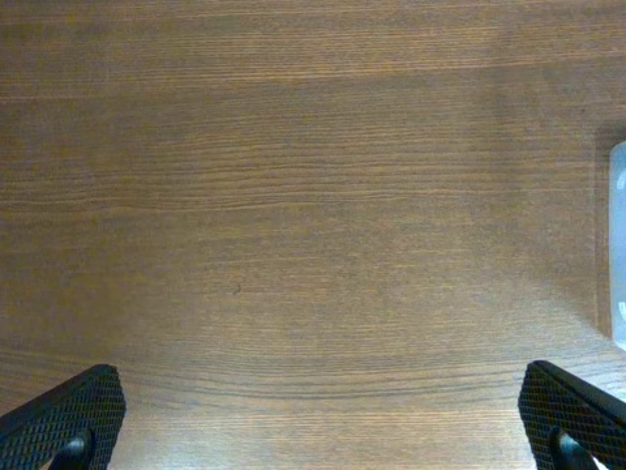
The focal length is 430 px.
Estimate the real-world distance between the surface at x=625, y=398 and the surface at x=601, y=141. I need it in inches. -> Looks like 8.2 in.
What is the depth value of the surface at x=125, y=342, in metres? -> It's about 0.368 m away.
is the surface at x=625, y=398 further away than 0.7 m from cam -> nope
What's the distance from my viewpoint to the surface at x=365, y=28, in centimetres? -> I'd say 34.9 cm.
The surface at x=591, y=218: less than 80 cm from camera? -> yep
